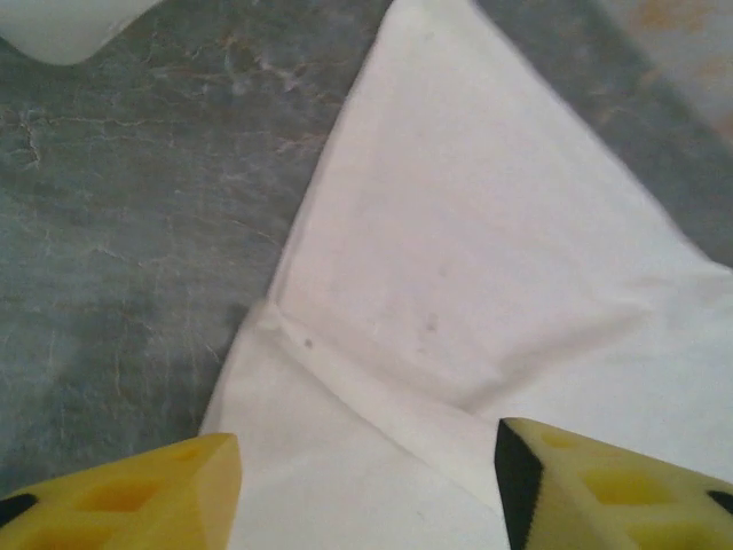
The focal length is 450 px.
| the spot at [50, 378] or the spot at [726, 219] farther away | spot at [726, 219] |
| more distant: the spot at [715, 423] or the spot at [56, 279] | spot at [715, 423] |
| the spot at [330, 339] camera depth (cm) | 21 |
| the spot at [296, 402] observed depth (cm) | 20 |
| depth of the spot at [174, 426] (cm) | 18 |
